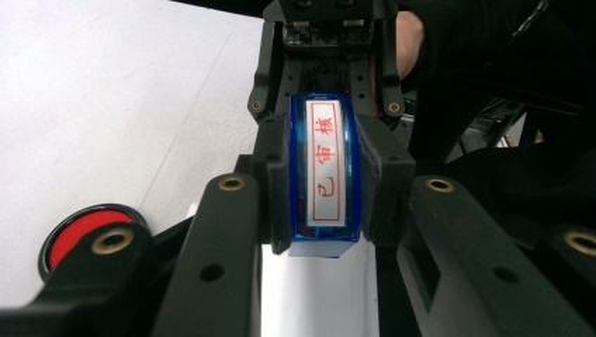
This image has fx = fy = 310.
**Pixel (x=363, y=127) to the translucent blue plastic stamp near (x=324, y=172), how far, in m? A rough figure will do.**
Approximately 0.02 m

**hey which is further back, the translucent blue plastic stamp near (x=324, y=172) or pixel (x=65, y=162)**
Pixel (x=65, y=162)

**Please report the distance between the lens and pixel (x=561, y=239). Use m. A rough figure will do.**
Approximately 0.06 m

**Find the distance between pixel (x=246, y=110) and pixel (x=284, y=141). Use m. A rough figure will do.**
Approximately 0.26 m

**What margin of depth does pixel (x=54, y=134) have over pixel (x=284, y=141), in m? A rough figure will do.**
Approximately 0.18 m

**which is nearer, pixel (x=229, y=195) or pixel (x=246, y=110)**
Pixel (x=229, y=195)

